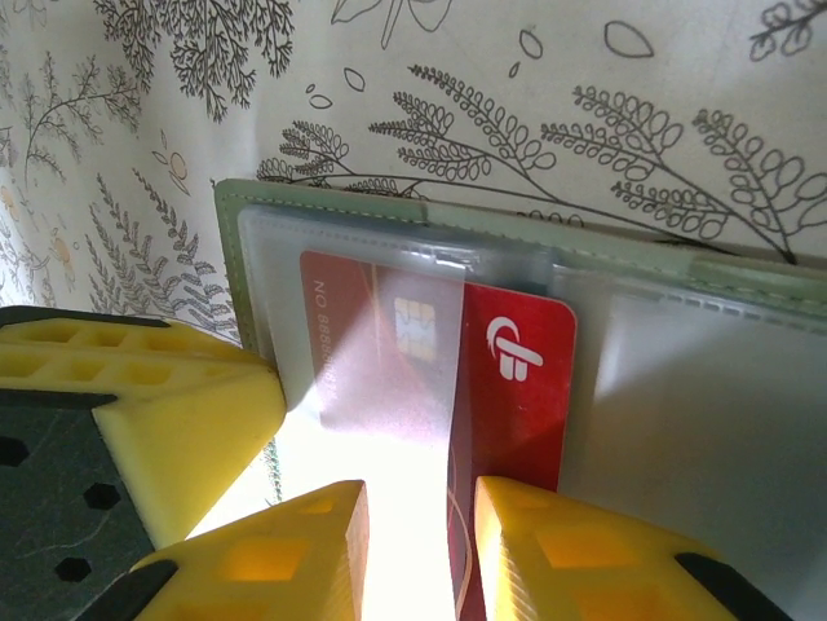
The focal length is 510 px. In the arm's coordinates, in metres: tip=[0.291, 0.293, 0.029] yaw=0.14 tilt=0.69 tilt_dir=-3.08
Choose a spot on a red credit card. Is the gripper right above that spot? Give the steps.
Red credit card: at (517, 375)
Spot straight below the gripper: (451, 476)
Gap right in the image ≈ 0.013 m
Gap up in the image ≈ 0.027 m
Image right, in the arm's axes = (cos(yaw), sin(yaw)) = (cos(0.14), sin(0.14)) = (0.990, 0.140)
Image up, in the arm's axes = (-sin(yaw), cos(yaw)) = (-0.140, 0.990)
Move = gap right * image right + gap up * image up = 0.013 * (0.990, 0.140) + 0.027 * (-0.140, 0.990) = (0.009, 0.029) m
New position = tip + move = (0.291, 0.293) + (0.009, 0.029) = (0.300, 0.322) m
Length of the move = sqrt(0.009^2 + 0.029^2) = 0.030 m
Lined up (within 0.02 m)? 0.030 >= 0.02, so no
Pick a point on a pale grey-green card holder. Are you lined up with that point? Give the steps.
Pale grey-green card holder: at (323, 207)
Spot straight below the gripper: (451, 476)
Gap right in the image ≈ -0.037 m
Gap up in the image ≈ 0.049 m
Image right, in the arm's axes = (cos(yaw), sin(yaw)) = (cos(0.14), sin(0.14)) = (0.990, 0.140)
Image up, in the arm's axes = (-sin(yaw), cos(yaw)) = (-0.140, 0.990)
Move = gap right * image right + gap up * image up = -0.037 * (0.990, 0.140) + 0.049 * (-0.140, 0.990) = (-0.043, 0.043) m
New position = tip + move = (0.291, 0.293) + (-0.043, 0.043) = (0.248, 0.336) m
Length of the move = sqrt((-0.043)^2 + 0.043^2) = 0.061 m
Lined up (within 0.02 m)? 0.061 >= 0.02, so no
